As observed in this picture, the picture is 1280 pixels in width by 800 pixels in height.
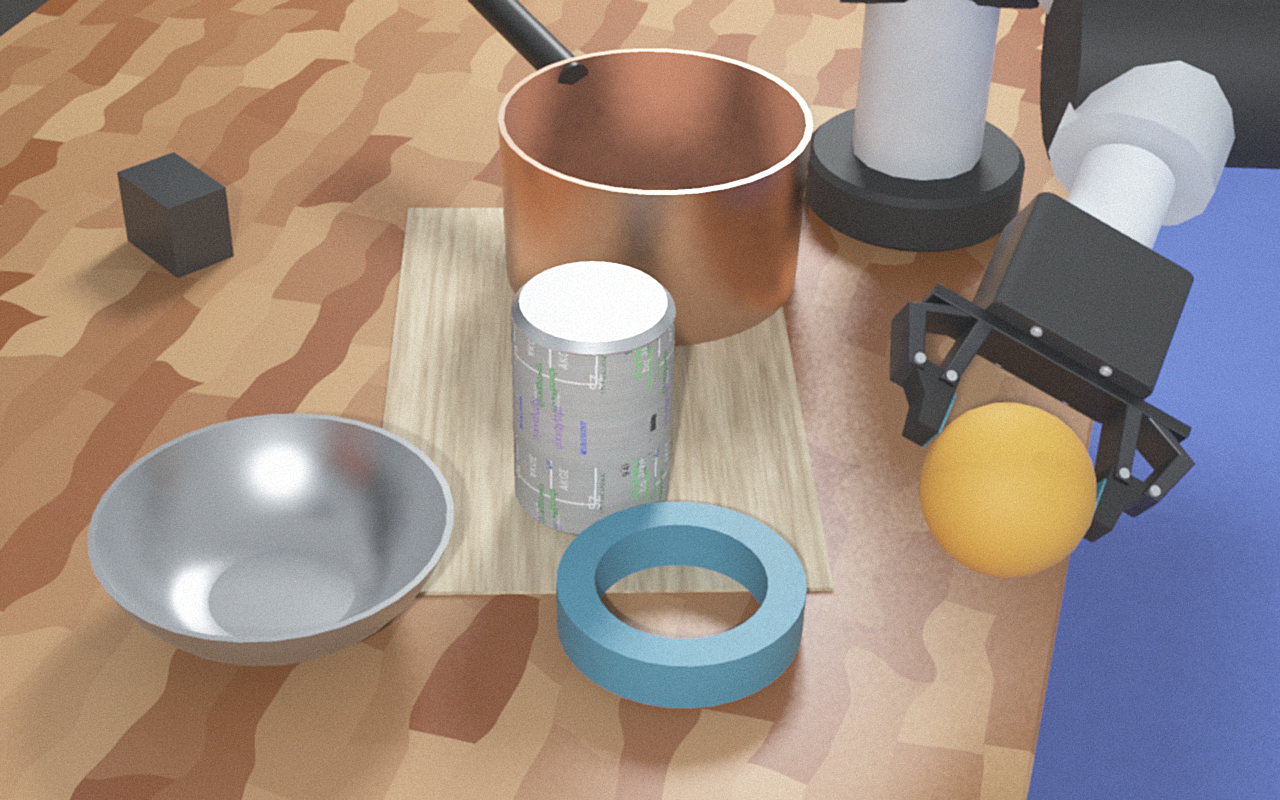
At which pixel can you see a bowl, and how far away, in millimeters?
(271,536), 891 millimeters

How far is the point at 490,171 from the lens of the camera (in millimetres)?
1192

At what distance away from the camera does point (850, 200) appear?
111.7 centimetres

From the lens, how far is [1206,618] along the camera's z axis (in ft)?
6.901

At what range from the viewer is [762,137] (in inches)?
43.68

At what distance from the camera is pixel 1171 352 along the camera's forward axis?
2527 mm

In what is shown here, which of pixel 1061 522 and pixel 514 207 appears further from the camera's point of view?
pixel 514 207

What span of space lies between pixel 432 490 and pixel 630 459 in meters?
0.091

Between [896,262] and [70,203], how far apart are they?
49.0 centimetres

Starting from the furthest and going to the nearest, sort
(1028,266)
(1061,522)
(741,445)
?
(741,445)
(1028,266)
(1061,522)

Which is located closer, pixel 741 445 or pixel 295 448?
pixel 295 448

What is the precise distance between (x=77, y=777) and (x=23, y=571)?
0.137 m

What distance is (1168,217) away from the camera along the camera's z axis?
2.928 ft

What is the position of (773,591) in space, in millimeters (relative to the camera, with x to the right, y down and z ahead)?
(58, 83, 838)

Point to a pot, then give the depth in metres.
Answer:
(654, 147), 1.146 metres

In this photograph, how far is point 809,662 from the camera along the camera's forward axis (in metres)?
0.840

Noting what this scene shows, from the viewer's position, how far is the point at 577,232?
1.002 metres

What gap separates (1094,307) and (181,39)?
29.83 inches

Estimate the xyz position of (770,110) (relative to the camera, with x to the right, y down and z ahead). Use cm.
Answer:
(7.4, -16.4, 109.6)
